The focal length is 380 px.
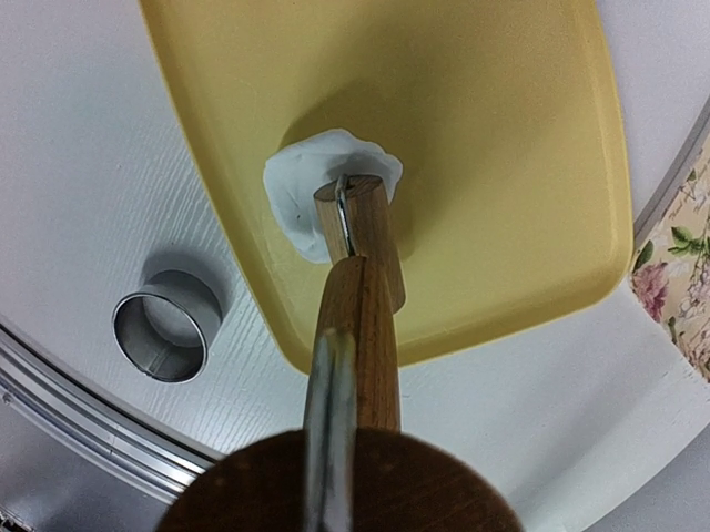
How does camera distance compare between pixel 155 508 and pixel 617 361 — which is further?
pixel 155 508

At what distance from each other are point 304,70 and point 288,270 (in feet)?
0.348

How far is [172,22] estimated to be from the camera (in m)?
0.155

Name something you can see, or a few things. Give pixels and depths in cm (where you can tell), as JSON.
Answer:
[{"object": "wooden roller", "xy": [361, 299], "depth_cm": 10.2}, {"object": "shiny ring cutter", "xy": [161, 334]}]

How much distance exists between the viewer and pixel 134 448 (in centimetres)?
26.7

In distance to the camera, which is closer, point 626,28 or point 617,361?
point 626,28

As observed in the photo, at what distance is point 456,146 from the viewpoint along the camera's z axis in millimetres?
180

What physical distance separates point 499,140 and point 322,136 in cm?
9.0

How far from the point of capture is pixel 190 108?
17.4cm

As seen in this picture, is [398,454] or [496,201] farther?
[496,201]

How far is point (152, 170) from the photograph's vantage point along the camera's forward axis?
0.190 meters

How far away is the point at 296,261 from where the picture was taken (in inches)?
8.12

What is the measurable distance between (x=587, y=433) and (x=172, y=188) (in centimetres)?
36.6

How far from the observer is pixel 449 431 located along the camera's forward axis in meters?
0.260

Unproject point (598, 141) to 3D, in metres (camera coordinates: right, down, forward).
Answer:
(0.140, -0.070, 0.173)

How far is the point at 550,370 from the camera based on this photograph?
0.236 metres

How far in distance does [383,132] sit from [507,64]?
0.074 m

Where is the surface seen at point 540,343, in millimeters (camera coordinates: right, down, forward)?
(128, 50, 227)
